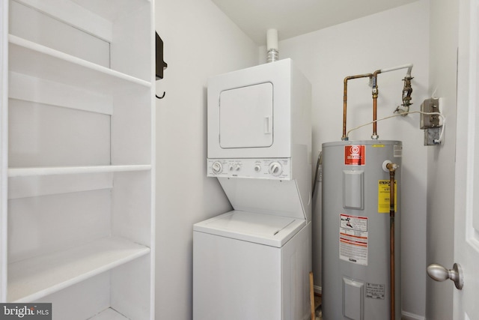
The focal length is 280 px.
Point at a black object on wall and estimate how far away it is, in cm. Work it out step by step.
Location: (159, 58)
Edges: (157, 32), (160, 78)
Size in the image = sqrt((160 - 157)**2 + (78 - 32)**2) = 46 px
True size ~ 24.3 cm
Distance from the camera = focal length * true size / size in the image = 280 * 24.3 / 46 = 147.9 cm
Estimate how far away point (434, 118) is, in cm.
160.2
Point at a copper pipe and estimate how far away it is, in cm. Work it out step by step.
Location: (375, 103)
Edges: (374, 138), (376, 70)
Size in the image = sqrt((376 - 374)**2 + (138 - 70)**2) = 68 px
True size ~ 48.4 cm
Distance from the camera = focal length * true size / size in the image = 280 * 48.4 / 68 = 199.3 cm
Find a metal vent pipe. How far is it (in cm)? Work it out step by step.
Location: (272, 46)
Edges: (272, 29), (272, 61)
Size in the image = 61 - 29 = 32 px
True size ~ 27.1 cm
Distance from the camera = focal length * true size / size in the image = 280 * 27.1 / 32 = 237.1 cm
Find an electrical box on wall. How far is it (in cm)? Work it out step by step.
Location: (431, 121)
Edges: (429, 98), (432, 145)
Size in the image = sqrt((432 - 429)**2 + (145 - 98)**2) = 47 px
True size ~ 27.5 cm
Distance from the camera = focal length * true size / size in the image = 280 * 27.5 / 47 = 163.8 cm
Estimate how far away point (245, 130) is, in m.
1.746
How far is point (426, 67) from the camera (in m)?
1.999
